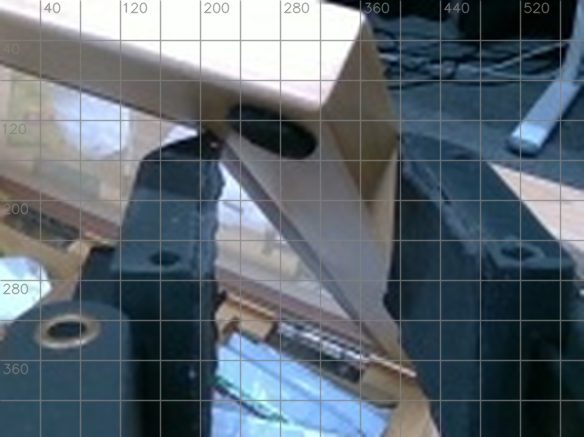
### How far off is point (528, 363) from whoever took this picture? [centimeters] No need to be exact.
Looks like 8 cm.

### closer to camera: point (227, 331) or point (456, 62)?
Point (227, 331), by the look of it.

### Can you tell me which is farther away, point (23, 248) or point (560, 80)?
Point (560, 80) is further away.

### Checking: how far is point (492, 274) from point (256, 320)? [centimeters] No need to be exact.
It comes to 23 cm.

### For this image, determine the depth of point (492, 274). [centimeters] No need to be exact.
Depth: 7 cm.

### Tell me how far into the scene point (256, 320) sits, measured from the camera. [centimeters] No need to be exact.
Approximately 30 cm.

